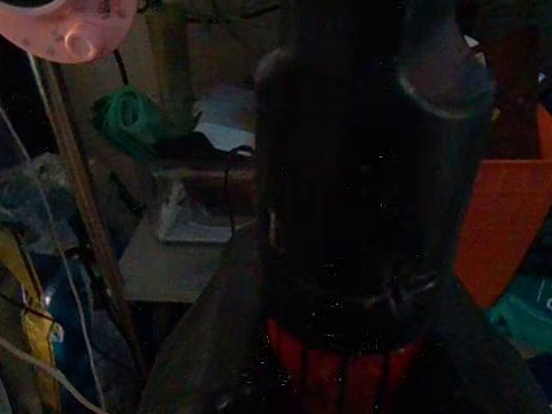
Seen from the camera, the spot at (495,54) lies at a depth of 54.3cm.
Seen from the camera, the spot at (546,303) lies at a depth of 50.7cm.
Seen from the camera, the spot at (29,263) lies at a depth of 67.2cm.
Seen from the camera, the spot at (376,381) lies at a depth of 6.0cm.
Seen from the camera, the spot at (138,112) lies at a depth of 53.2cm.
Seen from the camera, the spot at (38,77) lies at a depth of 40.3cm.
